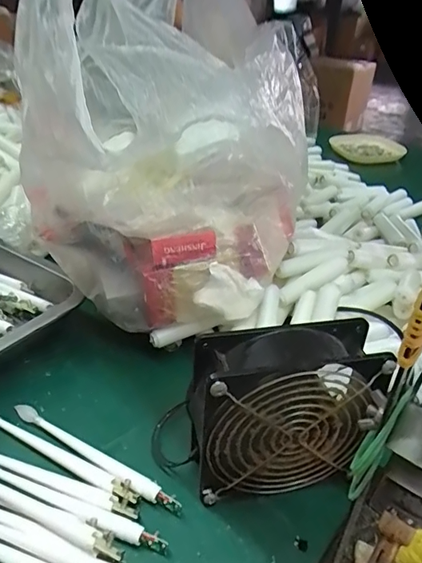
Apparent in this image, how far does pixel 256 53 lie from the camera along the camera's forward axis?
1.097 ft

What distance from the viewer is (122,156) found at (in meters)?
0.28

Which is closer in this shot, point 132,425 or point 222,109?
point 222,109

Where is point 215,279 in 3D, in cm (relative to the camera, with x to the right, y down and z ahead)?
(0.4, -0.2, 37.9)

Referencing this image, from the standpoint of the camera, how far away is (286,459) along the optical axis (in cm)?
29.5

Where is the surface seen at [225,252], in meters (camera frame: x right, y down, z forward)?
(0.012, -0.024, 0.377)

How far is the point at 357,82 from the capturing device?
2333 mm

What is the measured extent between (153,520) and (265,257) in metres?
0.22

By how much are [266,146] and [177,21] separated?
0.527 ft

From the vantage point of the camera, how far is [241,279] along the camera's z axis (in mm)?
390

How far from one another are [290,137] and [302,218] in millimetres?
233

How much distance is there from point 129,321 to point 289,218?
184 mm

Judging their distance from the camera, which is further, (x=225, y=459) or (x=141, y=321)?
(x=141, y=321)

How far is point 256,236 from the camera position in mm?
382

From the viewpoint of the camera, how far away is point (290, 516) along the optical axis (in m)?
0.30

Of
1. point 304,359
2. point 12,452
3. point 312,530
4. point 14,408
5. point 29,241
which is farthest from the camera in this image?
point 29,241

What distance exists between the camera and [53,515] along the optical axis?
286 millimetres

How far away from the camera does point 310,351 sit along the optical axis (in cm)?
26.6

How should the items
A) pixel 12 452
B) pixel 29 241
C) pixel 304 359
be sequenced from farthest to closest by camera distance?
pixel 29 241 → pixel 12 452 → pixel 304 359

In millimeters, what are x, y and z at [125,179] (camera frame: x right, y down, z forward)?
(-68, -81, 358)

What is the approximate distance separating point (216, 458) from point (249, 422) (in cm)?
3.4

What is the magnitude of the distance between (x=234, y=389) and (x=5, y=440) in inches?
7.68
